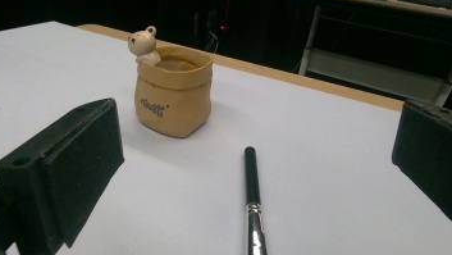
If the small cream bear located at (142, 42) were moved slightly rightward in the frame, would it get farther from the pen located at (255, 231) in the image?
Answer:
no
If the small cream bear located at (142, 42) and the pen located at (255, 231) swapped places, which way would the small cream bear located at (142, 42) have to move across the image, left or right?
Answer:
right
